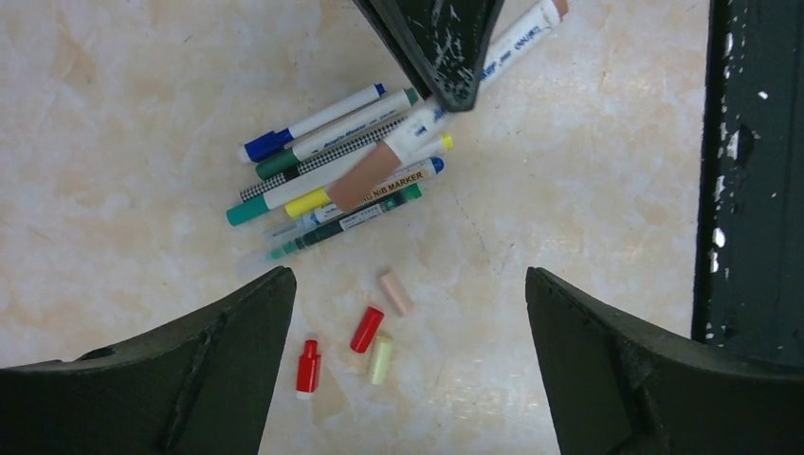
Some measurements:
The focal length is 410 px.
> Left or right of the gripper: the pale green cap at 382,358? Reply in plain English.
For alignment with the pale green cap at 382,358, the direction of travel is left.
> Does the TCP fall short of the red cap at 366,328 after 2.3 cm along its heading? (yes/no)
yes
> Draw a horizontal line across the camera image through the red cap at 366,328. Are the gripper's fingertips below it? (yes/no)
No.
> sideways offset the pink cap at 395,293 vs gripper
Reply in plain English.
The lateral offset of the pink cap at 395,293 from the gripper fingertips is 0.9 cm left.
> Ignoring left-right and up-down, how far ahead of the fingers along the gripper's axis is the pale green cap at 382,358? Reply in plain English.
Measured along the approach axis, the fingertips are short of the pale green cap at 382,358 by 2.9 cm.
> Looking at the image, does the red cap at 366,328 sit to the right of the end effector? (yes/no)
no
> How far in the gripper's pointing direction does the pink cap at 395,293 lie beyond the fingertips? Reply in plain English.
The fingertips would draw even with the pink cap at 395,293 after a forward move of 6.2 cm.
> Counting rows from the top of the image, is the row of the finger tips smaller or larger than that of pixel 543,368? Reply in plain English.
The row number is smaller for the finger tips.
